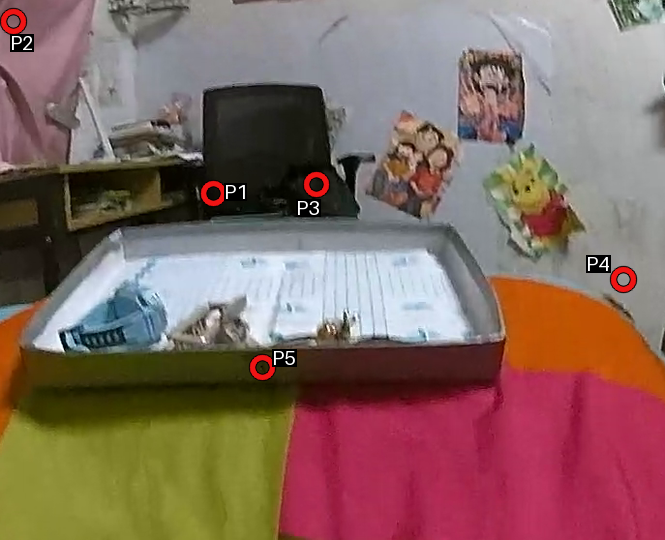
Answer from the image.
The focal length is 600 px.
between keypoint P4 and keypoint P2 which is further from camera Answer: Keypoint P4.
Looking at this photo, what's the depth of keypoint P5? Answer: 0.39 m.
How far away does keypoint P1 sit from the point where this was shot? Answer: 2.00 m.
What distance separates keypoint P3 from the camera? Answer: 1.84 m.
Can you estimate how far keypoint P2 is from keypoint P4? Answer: 2.34 m.
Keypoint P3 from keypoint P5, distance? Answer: 1.50 m.
